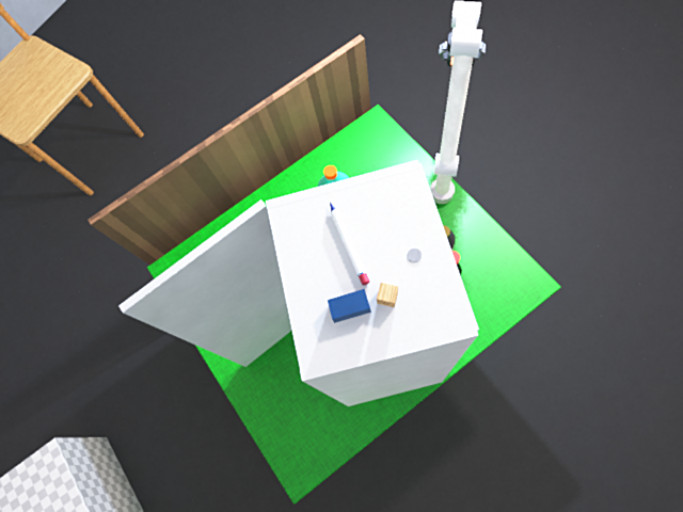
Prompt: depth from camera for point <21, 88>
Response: 79.5 inches.

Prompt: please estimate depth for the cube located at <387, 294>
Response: 26.3 inches.

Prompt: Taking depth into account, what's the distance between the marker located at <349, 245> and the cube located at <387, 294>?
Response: 3.9 inches.

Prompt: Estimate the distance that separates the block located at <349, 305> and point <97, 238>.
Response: 77.5 inches.

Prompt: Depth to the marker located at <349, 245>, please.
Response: 28.1 inches.

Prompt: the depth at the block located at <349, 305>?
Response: 26.4 inches.

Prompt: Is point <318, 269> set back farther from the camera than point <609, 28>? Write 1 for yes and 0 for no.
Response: 0

